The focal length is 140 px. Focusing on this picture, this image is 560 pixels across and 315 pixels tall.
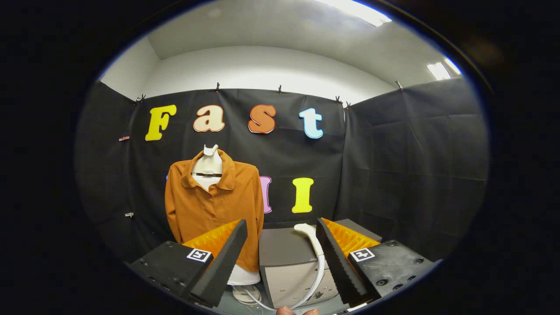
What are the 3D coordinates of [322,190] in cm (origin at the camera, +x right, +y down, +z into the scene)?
(29.8, 23.7, 106.8)

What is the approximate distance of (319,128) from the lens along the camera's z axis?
104.9 cm

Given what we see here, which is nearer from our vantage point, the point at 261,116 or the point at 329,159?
the point at 261,116

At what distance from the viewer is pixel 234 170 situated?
52.6 cm

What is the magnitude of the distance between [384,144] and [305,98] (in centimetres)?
73.6

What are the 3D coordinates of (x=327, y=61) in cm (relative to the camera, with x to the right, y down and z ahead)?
(59.7, -159.3, 140.4)

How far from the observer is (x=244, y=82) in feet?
3.50

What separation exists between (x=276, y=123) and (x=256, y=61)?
1.01 metres

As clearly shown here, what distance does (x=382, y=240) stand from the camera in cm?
67.5

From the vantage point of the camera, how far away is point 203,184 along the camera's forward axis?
0.48 metres

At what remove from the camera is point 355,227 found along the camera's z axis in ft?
1.96

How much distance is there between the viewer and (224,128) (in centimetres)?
87.8

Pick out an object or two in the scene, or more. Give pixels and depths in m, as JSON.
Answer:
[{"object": "white garment steamer", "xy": [311, 239], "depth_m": 0.500}, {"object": "grey box", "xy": [284, 256], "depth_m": 0.420}, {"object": "white mannequin", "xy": [210, 162], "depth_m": 0.516}]

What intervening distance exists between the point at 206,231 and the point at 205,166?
310 millimetres

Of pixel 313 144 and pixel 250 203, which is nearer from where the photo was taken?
pixel 250 203

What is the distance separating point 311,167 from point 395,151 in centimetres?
62.2

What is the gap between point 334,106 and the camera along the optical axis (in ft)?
3.63

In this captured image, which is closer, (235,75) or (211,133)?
(211,133)
